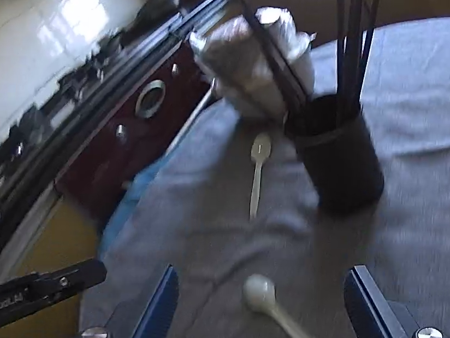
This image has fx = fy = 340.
(1) Do you know how wide the black holder seen at <338, 156> is? Answer in cm. A rough figure will do. Use a full sentence.
Solution: The black holder seen at <338, 156> is approximately 7 cm in width.
(2) Give me a length estimate for the black holder seen at <338, 156>. Answer in cm. A rough figure will do. Use a full sentence.
Solution: The longest side of the black holder seen at <338, 156> is approximately 12 cm.
(3) If you measured straight from the black holder seen at <338, 156> to the white plastic spoon seen at <259, 292> with a ruler, what would you get? Answer in cm. A rough figure will do. Use a full sentence.
Solution: Measured in 3D, the distance from the black holder seen at <338, 156> to the white plastic spoon seen at <259, 292> is 15 cm.
